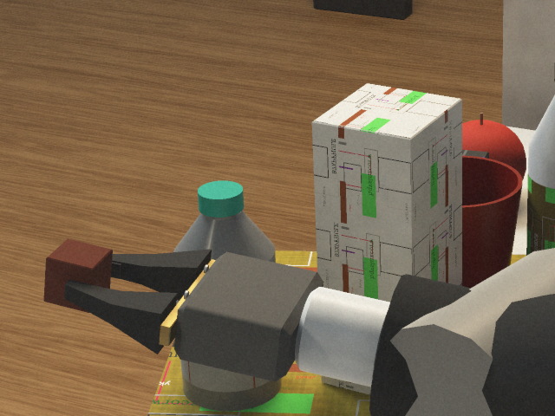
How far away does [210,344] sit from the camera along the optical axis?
0.933m

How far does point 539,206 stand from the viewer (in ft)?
4.038

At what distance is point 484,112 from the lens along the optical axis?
394.2 cm

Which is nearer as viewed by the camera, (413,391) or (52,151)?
(413,391)

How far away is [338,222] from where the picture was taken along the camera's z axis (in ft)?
3.833

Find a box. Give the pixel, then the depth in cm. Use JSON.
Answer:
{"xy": [388, 192], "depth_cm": 113.9}

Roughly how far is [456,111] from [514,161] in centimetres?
29.3

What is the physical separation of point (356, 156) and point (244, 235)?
0.093 m

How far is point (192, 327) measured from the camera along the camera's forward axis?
93.2cm

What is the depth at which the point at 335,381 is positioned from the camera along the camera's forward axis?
1223 millimetres

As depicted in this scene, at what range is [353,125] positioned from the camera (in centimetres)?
113.9

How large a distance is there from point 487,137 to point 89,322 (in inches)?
69.61

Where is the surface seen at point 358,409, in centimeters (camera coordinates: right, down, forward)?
(5.4, 13.5, 119.6)

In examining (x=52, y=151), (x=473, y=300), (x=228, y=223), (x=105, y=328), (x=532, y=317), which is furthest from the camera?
(x=52, y=151)

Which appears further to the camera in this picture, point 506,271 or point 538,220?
point 538,220

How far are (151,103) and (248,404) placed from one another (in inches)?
114.64

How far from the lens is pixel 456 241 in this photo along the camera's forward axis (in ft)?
3.965

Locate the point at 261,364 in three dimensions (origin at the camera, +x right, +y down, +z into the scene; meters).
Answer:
(-0.008, 0.082, 0.929)
